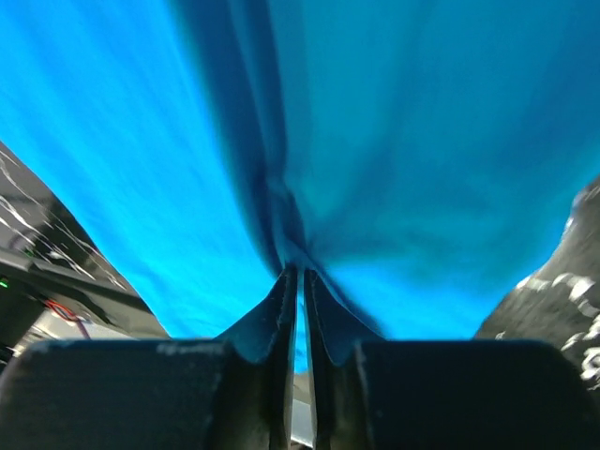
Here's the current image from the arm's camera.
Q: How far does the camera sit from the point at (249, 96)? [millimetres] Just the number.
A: 104
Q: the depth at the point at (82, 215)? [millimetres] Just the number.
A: 201
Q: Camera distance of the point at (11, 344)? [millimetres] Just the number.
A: 384
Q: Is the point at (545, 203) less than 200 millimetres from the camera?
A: Yep
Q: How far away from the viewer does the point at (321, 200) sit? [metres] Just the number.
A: 0.123
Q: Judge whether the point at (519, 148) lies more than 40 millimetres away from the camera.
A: Yep
